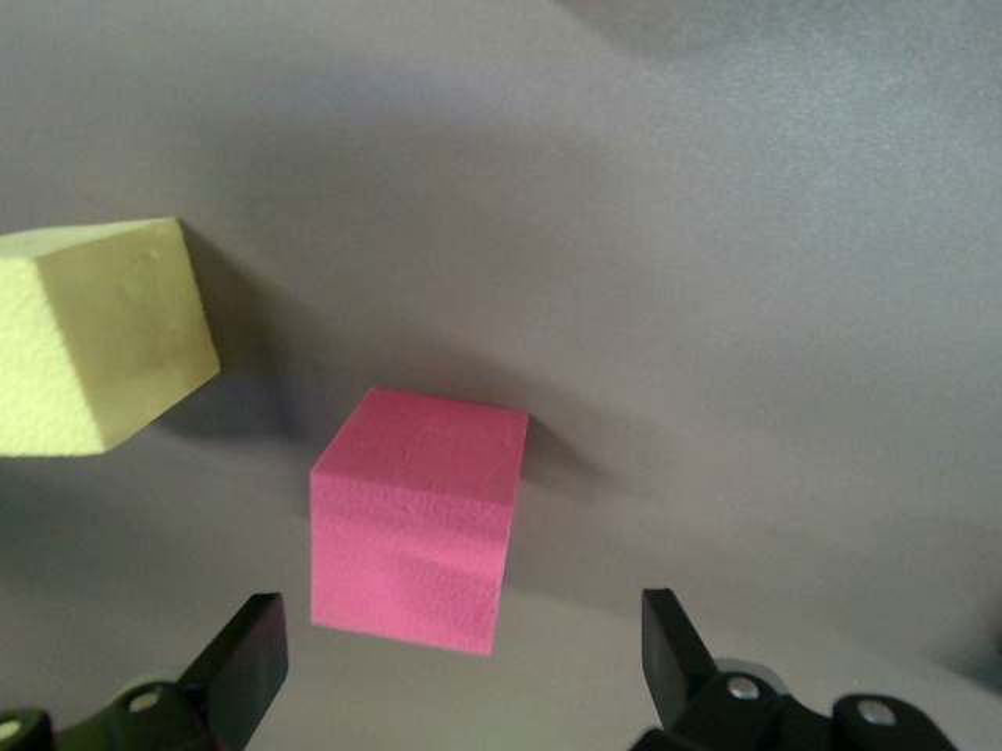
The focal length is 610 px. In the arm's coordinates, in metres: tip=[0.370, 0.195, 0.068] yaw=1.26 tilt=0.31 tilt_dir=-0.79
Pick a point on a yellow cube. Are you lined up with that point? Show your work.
Yellow cube: at (105, 343)
Where the gripper would land: (475, 558)
Offset right in the image ≈ -0.111 m
Offset up in the image ≈ 0.061 m
Image right, in the arm's axes = (cos(yaw), sin(yaw)) = (cos(1.26), sin(1.26)) = (0.306, 0.952)
Image up, in the arm's axes = (-sin(yaw), cos(yaw)) = (-0.952, 0.306)
Move = offset right × image right + offset up × image up = -0.111 × (0.306, 0.952) + 0.061 × (-0.952, 0.306) = (-0.092, -0.087) m
New position = tip + move = (0.370, 0.195) + (-0.092, -0.087) = (0.278, 0.108) m
Length of the move = √((-0.092)² + (-0.087)²) = 0.127 m
Lined up (within 0.02 m)? 0.127 ≥ 0.02, so no
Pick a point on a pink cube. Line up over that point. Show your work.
Pink cube: at (415, 481)
Where the gripper would land: (475, 558)
Offset right in the image ≈ -0.018 m
Offset up in the image ≈ 0.023 m
Image right, in the arm's axes = (cos(yaw), sin(yaw)) = (cos(1.26), sin(1.26)) = (0.306, 0.952)
Image up, in the arm's axes = (-sin(yaw), cos(yaw)) = (-0.952, 0.306)
Move = offset right × image right + offset up × image up = -0.018 × (0.306, 0.952) + 0.023 × (-0.952, 0.306) = (-0.027, -0.010) m
New position = tip + move = (0.370, 0.195) + (-0.027, -0.010) = (0.343, 0.185) m
Length of the move = √((-0.027)² + (-0.010)²) = 0.029 m
Lined up to begin with (within 0.02 m)? 0.029 ≥ 0.02, so no
